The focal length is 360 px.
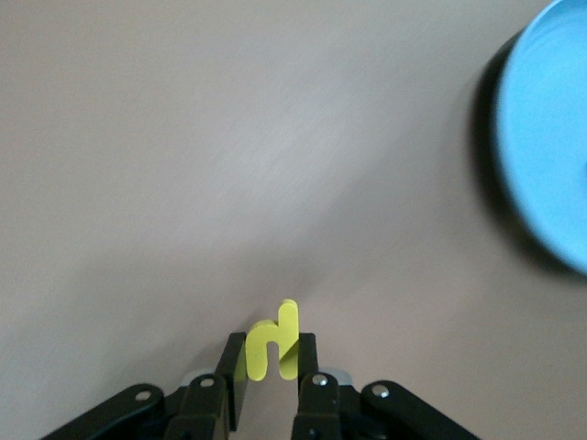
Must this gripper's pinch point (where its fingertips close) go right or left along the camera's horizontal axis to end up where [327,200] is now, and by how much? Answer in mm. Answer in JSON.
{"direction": "right", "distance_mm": 31}

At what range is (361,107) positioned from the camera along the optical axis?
0.226 metres

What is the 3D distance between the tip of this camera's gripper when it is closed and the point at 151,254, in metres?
0.089

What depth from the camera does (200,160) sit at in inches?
8.14

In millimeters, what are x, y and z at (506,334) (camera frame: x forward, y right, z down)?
(239, 143, 77)

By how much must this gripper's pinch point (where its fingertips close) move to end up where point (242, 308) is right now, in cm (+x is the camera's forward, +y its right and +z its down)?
(4.4, -2.0, -0.9)

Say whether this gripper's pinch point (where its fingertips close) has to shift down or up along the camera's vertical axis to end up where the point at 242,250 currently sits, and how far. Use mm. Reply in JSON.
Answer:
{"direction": "up", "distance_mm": 43}

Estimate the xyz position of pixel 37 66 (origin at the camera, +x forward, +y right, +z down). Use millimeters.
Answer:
(193, -142, -85)

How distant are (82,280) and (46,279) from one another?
0.018 meters

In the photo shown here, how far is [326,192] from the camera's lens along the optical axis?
0.721 ft

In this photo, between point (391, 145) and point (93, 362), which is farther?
point (391, 145)

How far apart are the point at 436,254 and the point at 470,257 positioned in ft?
0.082

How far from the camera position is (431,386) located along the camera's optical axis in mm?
227

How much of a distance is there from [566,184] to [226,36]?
250 millimetres

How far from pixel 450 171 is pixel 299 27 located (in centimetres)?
13.5

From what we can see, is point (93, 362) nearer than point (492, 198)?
Yes

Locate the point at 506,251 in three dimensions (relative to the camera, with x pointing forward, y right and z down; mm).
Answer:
(241, 144, 21)

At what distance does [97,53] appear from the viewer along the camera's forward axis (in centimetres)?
19.9

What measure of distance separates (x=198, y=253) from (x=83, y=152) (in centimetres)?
8.4

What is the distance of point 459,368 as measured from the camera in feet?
0.759

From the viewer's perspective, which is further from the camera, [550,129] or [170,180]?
[550,129]

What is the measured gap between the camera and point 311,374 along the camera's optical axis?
0.120m

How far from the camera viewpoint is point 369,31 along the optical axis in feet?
0.753

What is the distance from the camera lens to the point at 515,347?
0.786ft

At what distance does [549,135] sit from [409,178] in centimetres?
11.1

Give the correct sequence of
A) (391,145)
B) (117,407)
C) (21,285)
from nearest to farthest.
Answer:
(117,407) → (21,285) → (391,145)

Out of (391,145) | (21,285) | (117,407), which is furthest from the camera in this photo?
(391,145)
